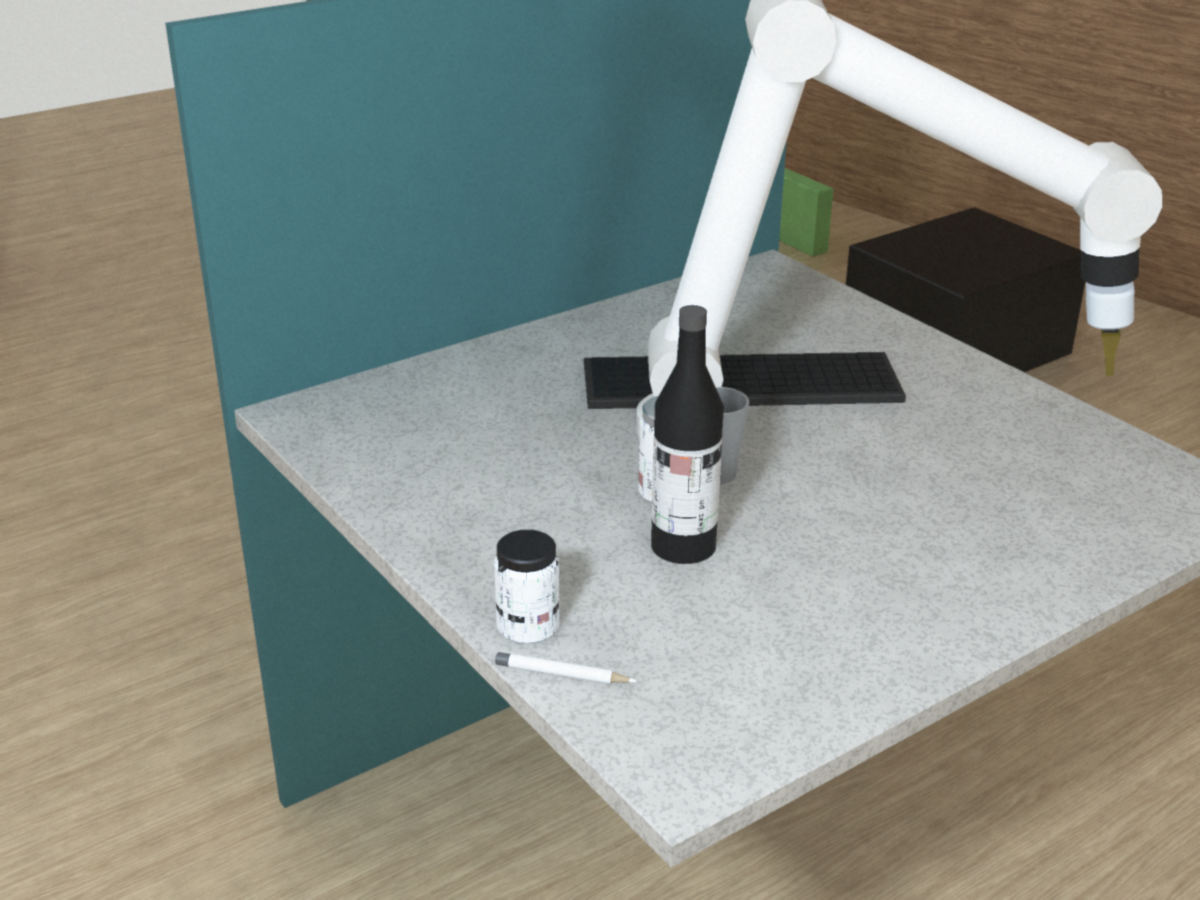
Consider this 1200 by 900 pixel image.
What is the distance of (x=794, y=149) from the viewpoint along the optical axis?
4668 mm

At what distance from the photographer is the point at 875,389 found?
6.540 feet

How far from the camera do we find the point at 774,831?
2.30 metres

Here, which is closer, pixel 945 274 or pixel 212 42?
pixel 212 42

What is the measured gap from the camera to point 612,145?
2.16 metres

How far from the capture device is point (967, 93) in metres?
1.68

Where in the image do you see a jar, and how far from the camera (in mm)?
(527, 586), 1497 mm

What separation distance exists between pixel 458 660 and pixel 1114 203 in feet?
4.17

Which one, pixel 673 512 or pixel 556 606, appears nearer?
pixel 556 606

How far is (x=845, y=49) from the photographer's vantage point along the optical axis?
1.64 meters

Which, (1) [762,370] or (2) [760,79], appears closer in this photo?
(2) [760,79]

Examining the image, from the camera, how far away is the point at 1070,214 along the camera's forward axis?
406.8 centimetres

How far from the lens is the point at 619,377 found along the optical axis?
2026 mm

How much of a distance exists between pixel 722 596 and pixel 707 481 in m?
0.13

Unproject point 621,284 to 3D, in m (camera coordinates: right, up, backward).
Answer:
(0.034, 0.259, -2.284)

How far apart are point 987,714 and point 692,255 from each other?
1.17 m

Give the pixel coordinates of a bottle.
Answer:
[687, 451]

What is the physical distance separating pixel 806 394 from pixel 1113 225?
1.494 feet

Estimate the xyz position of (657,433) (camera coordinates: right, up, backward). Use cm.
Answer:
(6.3, 1.8, -160.5)
